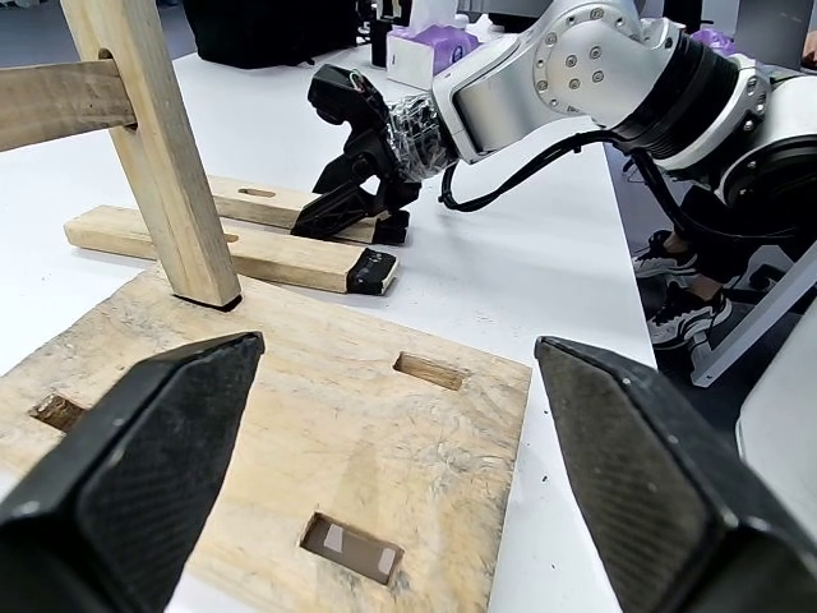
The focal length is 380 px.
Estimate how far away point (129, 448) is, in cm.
5.4
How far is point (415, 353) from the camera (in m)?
0.211
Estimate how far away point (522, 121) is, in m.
0.247
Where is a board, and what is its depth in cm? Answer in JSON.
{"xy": [381, 427], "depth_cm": 17.6}
